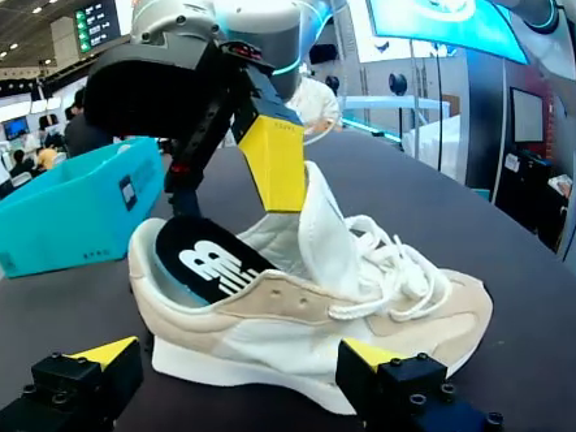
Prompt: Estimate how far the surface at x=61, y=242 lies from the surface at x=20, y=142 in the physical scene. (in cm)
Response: 642.8

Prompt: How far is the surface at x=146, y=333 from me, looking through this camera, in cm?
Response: 23.0

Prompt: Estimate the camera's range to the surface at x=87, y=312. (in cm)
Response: 25.2

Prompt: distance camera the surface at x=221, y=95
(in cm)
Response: 16.3

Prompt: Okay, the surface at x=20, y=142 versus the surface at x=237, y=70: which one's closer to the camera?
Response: surface at x=237, y=70

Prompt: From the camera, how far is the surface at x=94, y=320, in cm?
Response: 24.1

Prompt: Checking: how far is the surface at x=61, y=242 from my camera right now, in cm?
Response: 31.7

